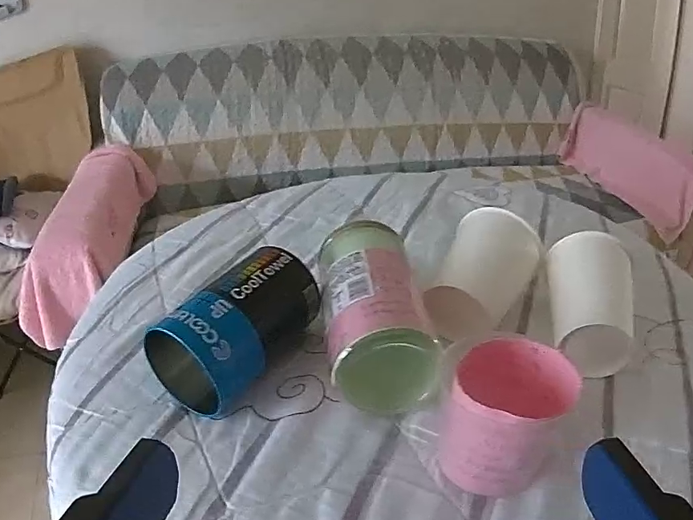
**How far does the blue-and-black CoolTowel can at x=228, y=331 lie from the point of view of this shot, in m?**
0.270

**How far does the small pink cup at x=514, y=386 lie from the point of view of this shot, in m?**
0.243

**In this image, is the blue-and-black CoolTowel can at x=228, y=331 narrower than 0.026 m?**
No

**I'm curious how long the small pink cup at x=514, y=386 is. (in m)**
0.084

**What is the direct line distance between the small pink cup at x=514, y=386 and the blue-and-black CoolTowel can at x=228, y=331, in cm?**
15.8

